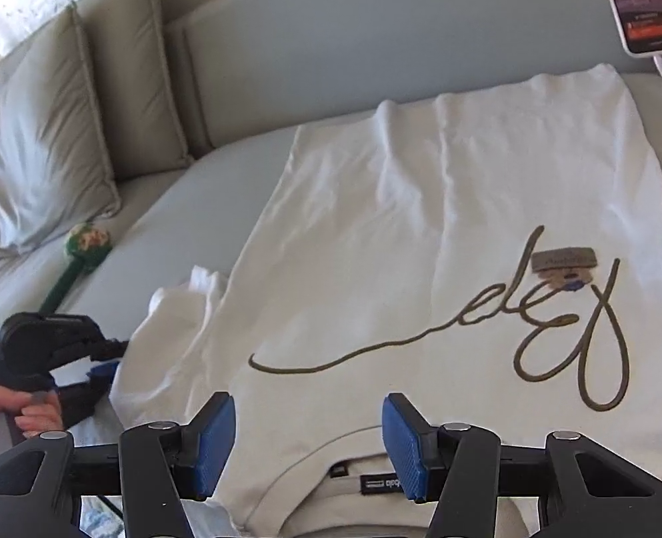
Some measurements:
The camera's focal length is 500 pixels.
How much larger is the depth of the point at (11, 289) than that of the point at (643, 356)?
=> approximately 21.6 in
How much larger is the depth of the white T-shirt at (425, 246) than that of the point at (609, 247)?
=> approximately 3.4 in
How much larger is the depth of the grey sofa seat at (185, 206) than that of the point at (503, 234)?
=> approximately 12.7 in
